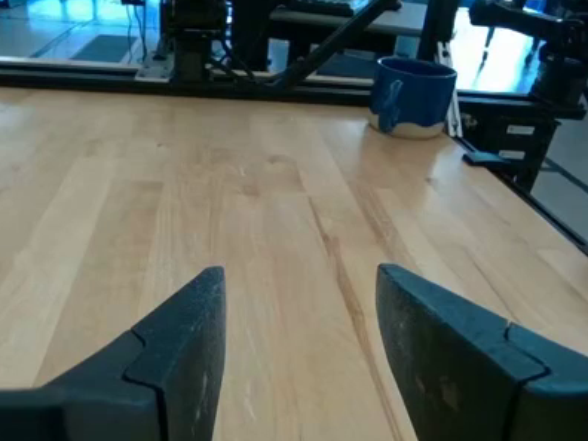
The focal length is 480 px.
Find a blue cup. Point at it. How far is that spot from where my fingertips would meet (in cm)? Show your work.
Where the fingertips would meet: pixel (298, 281), depth ~ 11.0 cm
Blue cup: pixel (413, 89), depth ~ 59.8 cm
Ahead = object depth - fingertip depth = 59.8 - 11.0 = 48.8 cm
Right of the fingertips ~ 18.9 cm
Down from the fingertips ~ -15.3 cm
Distance = sqrt(ahead**2 + right**2 + down**2) = sqrt(48.8**2 + 18.9**2 + (-15.3)**2) = 54.5 cm
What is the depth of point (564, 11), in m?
0.730
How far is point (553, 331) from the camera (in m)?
0.314
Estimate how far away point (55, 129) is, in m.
0.567
